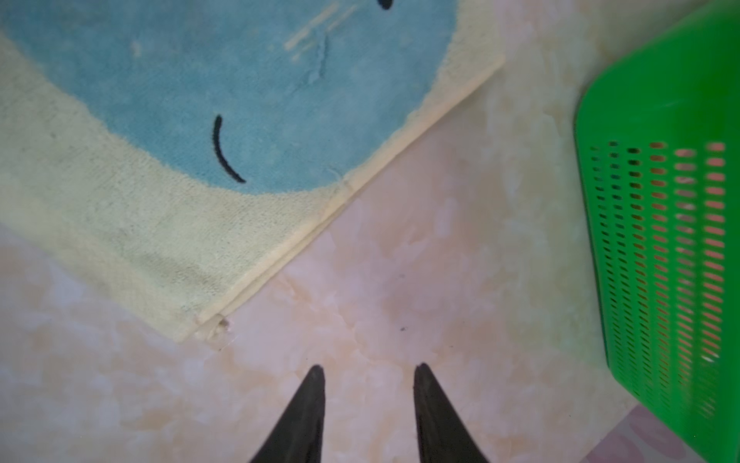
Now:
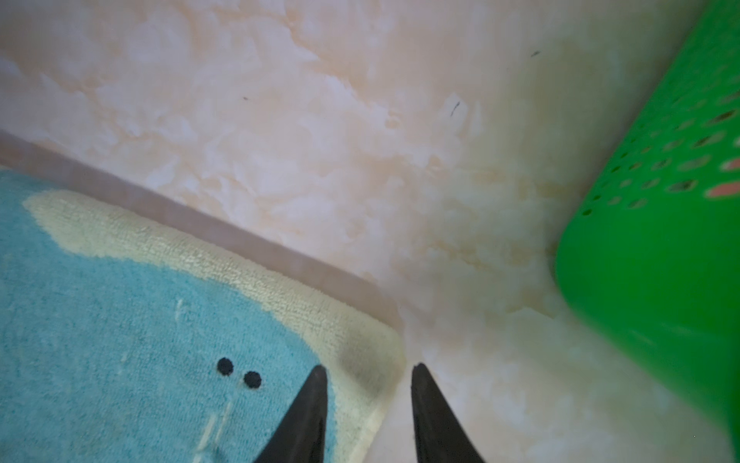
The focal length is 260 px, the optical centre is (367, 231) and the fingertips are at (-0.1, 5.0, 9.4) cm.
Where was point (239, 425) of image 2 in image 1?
[355, 26]
